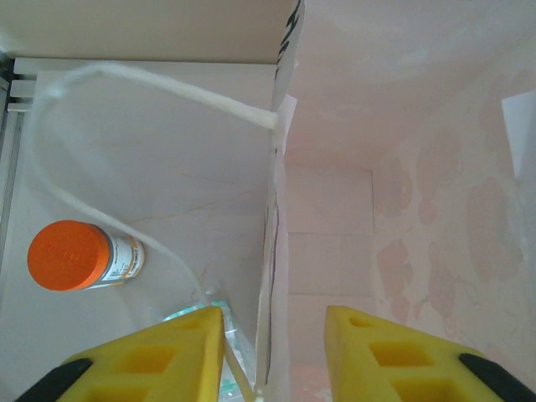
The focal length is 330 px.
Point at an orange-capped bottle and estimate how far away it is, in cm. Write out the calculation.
Location: (70, 255)
Endpoints: (86, 223), (86, 289)
Size in the image = 289 − 223 = 66 px
Physical size ≈ 5.0 cm
Distance from the camera = focal length × physical size ÷ size in the image = 330 × 5.0 ÷ 66 = 25.0 cm
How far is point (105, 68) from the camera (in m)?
0.39
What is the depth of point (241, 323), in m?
0.34
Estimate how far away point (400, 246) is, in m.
0.28
